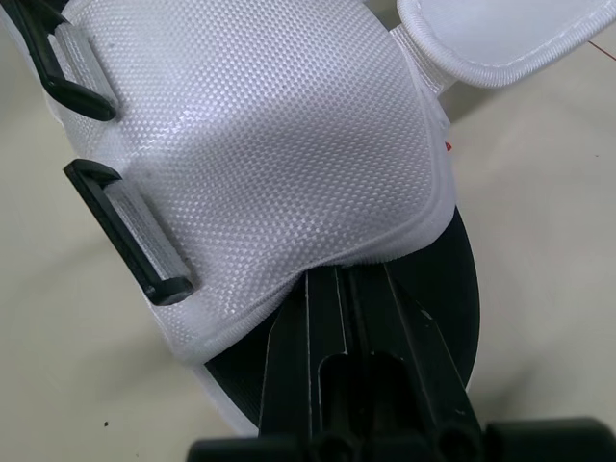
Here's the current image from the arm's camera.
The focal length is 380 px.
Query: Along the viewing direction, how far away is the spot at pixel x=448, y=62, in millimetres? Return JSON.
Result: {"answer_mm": 110}
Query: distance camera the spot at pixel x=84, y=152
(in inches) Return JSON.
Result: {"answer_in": 3.7}
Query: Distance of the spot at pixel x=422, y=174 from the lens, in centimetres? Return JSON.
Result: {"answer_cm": 8.5}
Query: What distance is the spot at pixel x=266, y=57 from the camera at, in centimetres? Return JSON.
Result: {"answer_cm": 8.5}
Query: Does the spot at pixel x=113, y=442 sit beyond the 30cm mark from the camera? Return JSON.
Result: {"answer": false}
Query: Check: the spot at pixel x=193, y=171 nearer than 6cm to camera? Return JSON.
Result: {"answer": false}
